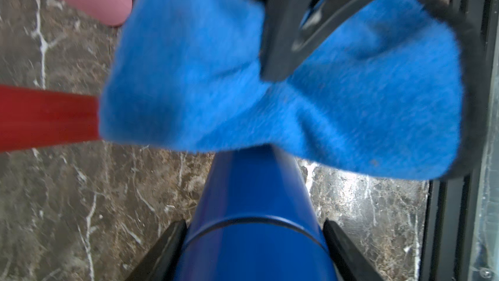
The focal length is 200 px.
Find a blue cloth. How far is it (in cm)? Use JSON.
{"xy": [364, 112], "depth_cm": 7.7}
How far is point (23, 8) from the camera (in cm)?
32.7
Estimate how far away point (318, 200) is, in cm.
28.7
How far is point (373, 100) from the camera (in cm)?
7.7
